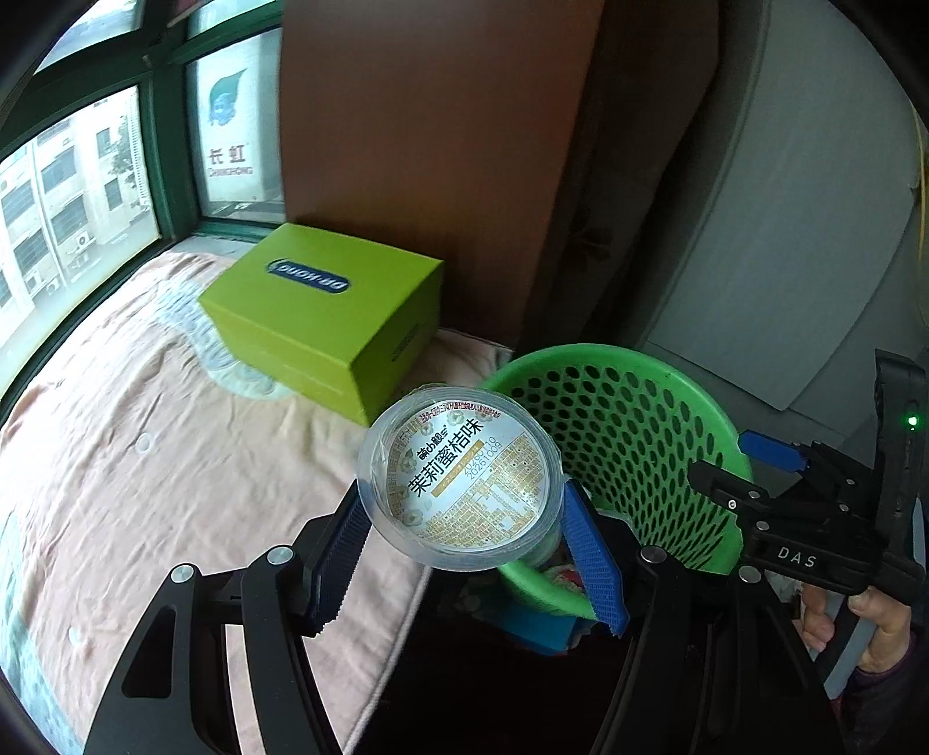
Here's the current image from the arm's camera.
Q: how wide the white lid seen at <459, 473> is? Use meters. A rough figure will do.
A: approximately 0.07 m
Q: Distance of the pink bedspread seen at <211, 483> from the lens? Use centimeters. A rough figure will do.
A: approximately 24 cm
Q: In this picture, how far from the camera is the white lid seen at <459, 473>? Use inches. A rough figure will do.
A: approximately 5 in
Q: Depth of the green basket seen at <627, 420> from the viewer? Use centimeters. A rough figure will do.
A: approximately 39 cm
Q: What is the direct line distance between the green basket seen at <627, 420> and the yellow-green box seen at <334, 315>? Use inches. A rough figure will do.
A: approximately 13 in
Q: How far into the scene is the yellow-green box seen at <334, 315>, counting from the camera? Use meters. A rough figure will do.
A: approximately 0.26 m
